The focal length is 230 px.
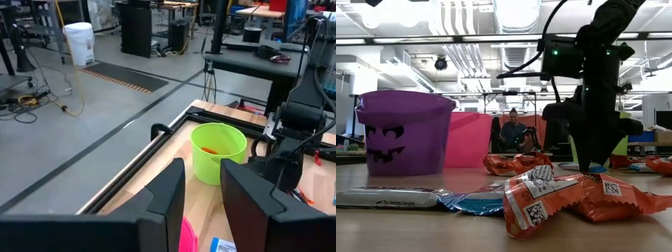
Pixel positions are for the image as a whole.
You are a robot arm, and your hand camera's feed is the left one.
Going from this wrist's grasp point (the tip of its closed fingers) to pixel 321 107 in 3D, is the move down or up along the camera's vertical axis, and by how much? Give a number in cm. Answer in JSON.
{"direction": "up", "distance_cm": 5.3}

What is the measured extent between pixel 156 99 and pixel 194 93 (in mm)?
549

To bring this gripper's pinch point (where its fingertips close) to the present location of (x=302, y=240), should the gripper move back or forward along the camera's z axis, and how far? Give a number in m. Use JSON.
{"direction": "back", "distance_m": 0.065}

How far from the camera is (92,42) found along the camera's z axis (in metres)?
3.946

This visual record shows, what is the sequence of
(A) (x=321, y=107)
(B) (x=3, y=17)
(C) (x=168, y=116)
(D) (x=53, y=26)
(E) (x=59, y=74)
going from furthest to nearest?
(D) (x=53, y=26), (E) (x=59, y=74), (B) (x=3, y=17), (C) (x=168, y=116), (A) (x=321, y=107)

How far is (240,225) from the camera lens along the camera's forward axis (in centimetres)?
7.7

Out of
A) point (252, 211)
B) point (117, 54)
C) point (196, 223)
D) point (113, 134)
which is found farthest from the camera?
point (117, 54)

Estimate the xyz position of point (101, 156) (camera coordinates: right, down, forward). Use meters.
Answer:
(-0.577, 0.265, 2.002)

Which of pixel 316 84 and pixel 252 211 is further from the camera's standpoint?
pixel 316 84

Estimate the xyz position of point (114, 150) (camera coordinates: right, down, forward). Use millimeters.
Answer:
(-471, 217, 2066)

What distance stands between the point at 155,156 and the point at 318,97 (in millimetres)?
455

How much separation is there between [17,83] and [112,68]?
139.9cm

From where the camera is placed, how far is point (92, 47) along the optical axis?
4005mm

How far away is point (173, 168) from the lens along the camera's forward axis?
3.62 inches

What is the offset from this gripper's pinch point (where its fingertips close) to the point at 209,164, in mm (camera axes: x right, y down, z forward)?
(83, 74, 442)

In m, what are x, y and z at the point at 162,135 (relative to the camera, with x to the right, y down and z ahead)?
(-0.019, 0.032, 0.763)

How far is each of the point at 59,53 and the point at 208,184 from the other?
471.8cm

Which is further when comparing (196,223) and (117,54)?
(117,54)

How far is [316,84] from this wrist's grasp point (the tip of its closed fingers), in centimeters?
40.2

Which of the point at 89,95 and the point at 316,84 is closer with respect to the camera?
the point at 316,84

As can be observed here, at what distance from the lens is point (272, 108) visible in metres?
1.008

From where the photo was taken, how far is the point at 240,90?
3212mm

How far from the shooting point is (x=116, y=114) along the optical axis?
8.538ft

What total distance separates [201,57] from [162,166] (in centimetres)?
426.8

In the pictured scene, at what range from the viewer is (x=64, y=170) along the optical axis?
185.9cm

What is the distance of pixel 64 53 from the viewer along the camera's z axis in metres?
4.374

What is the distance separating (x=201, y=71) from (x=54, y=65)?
2502 millimetres
